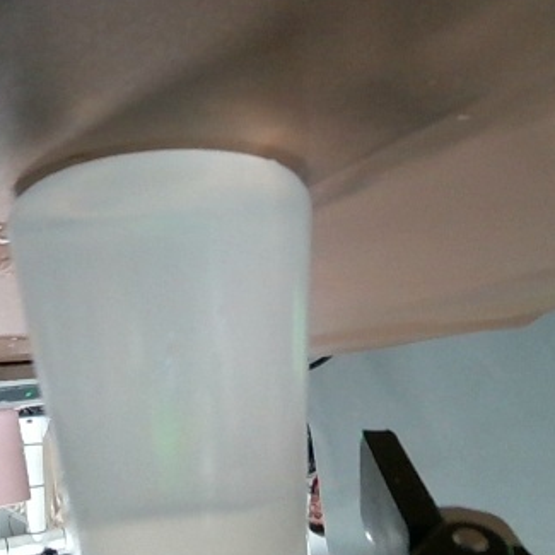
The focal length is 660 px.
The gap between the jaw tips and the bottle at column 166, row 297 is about 5.4 cm.
